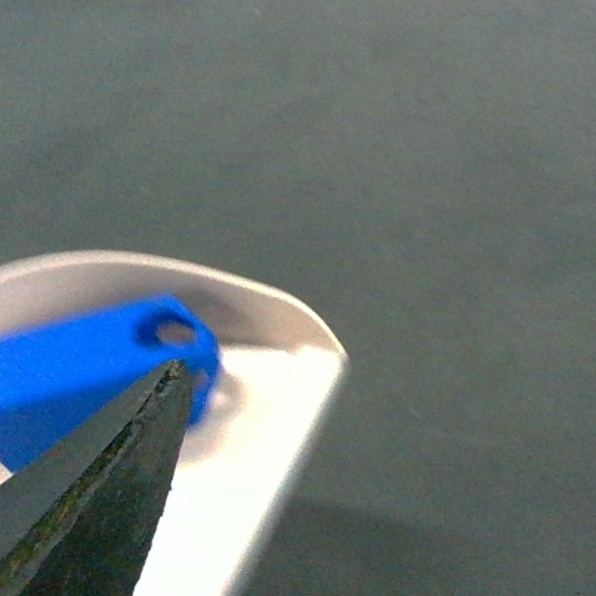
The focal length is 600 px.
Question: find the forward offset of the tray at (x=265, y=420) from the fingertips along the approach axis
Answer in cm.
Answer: 10.4 centimetres.

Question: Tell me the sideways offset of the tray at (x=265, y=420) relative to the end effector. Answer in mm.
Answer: 58 millimetres left.

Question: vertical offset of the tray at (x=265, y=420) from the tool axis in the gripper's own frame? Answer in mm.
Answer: 118 millimetres down.

